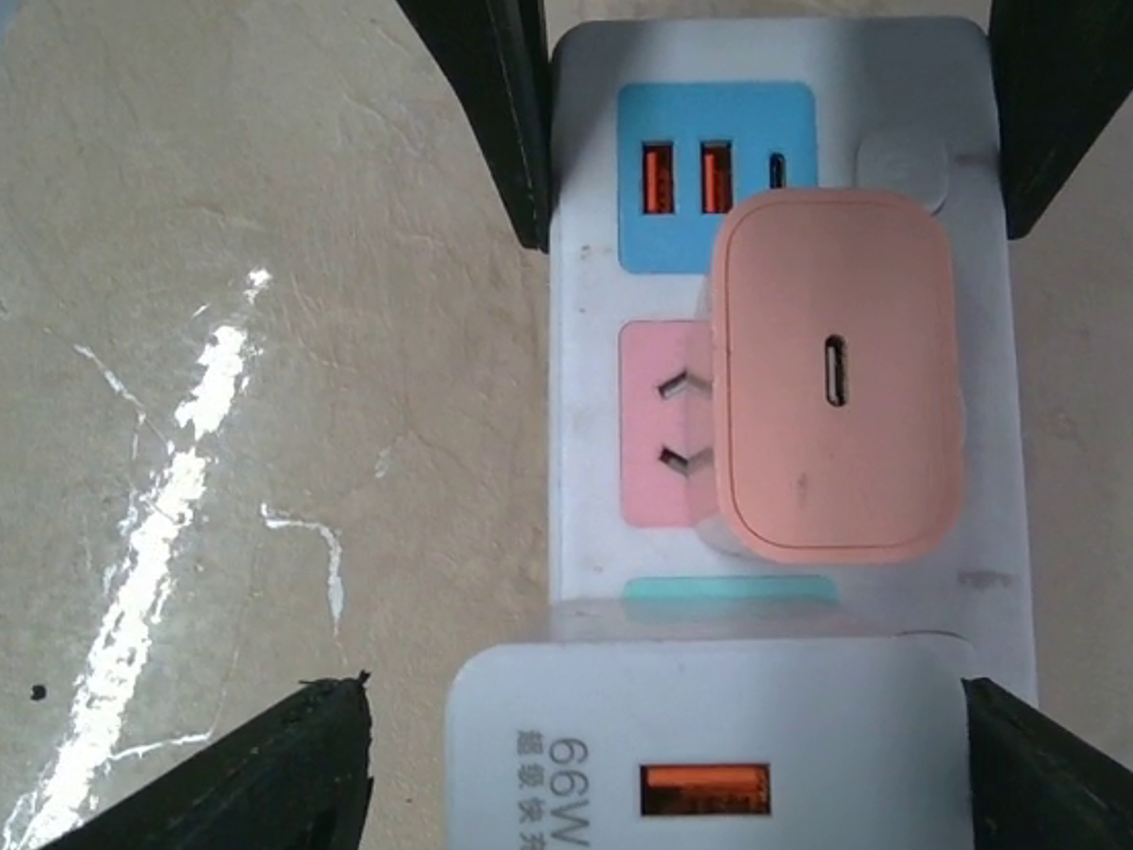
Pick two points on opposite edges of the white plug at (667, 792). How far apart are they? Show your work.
Actual span ~ 5.0 cm
Opposite edges: (449, 795), (968, 789)
Span in pixels = sqrt((968 - 449)**2 + (795 - 789)**2) = 519 px
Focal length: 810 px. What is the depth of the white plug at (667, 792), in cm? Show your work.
Depth = focal length * actual span / span in pixels = 810 * 5.0 / 519 = 7.8 cm
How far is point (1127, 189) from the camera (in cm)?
22.9
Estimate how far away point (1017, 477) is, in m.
0.131
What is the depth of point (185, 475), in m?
0.173
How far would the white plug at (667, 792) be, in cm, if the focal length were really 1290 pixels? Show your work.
Depth = focal length * actual span / span in pixels = 1290 * 5.0 / 519 = 12.4 cm
